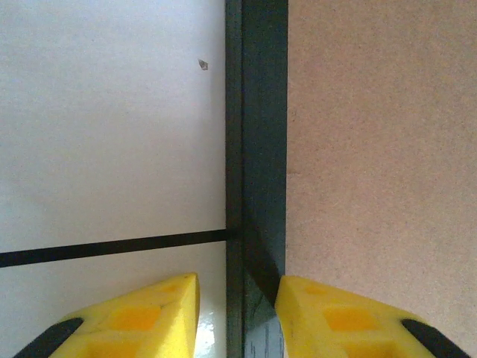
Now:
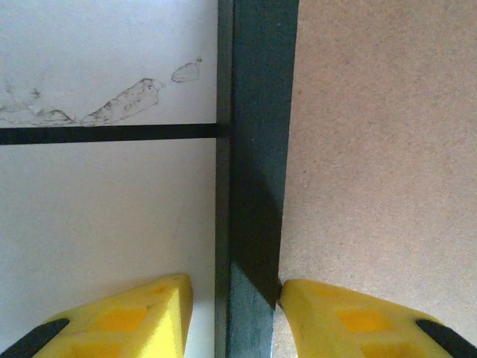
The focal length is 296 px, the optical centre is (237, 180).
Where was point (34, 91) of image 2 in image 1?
out of view
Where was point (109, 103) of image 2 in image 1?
out of view
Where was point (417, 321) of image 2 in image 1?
on the gripper
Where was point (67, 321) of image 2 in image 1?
on the gripper
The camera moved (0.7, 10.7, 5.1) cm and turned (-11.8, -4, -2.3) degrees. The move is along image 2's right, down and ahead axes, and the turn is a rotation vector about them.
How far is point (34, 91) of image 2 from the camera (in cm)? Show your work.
In image 1: out of view, so can't triangulate
Estimated depth ≈ 6.5 cm
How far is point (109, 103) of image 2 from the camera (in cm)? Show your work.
In image 1: out of view, so can't triangulate
Estimated depth ≈ 7.1 cm
